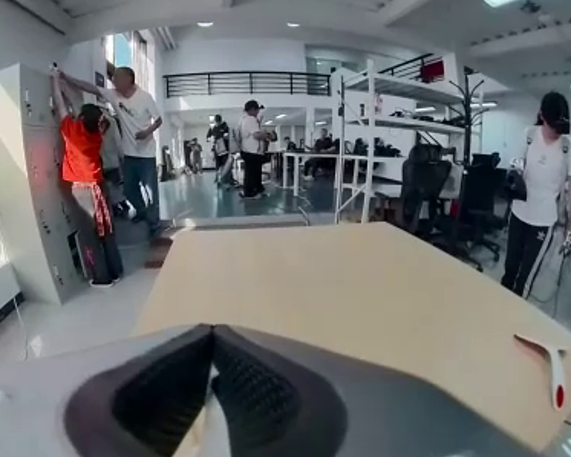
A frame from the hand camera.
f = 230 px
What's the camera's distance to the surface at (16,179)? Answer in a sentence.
Relative to the camera, the surface at (16,179) sits at a depth of 83.3 centimeters.
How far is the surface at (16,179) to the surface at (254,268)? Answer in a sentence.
The surface at (254,268) lies at a distance from the surface at (16,179) of about 171.7 centimeters.
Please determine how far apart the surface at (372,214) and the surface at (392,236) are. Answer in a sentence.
Measured in 3D, the distance from the surface at (372,214) to the surface at (392,236) is 177.2 centimeters.
